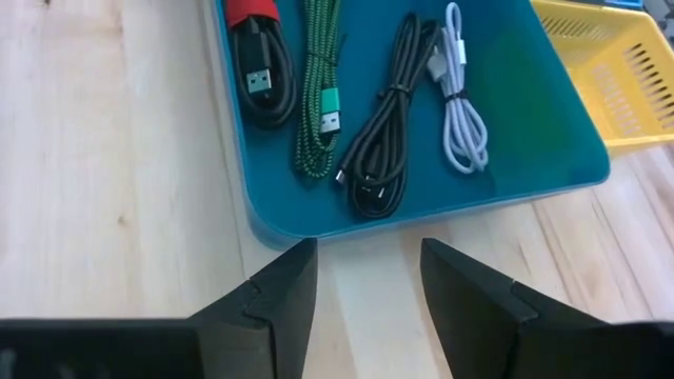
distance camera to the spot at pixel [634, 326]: 4 cm
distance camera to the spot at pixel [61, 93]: 17 cm
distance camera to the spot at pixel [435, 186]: 22 cm
